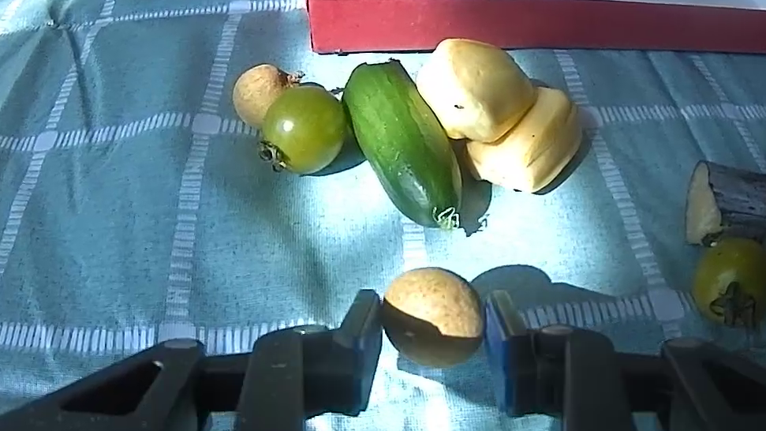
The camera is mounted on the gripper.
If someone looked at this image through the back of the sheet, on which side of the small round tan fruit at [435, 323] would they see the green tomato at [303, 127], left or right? Right
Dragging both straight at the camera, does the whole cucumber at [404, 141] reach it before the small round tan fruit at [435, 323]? No
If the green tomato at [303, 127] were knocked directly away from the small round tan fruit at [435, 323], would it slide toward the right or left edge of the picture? Left
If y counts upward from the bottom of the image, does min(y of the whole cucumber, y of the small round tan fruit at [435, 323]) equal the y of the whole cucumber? No
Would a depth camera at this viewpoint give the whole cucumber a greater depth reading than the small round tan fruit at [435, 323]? Yes
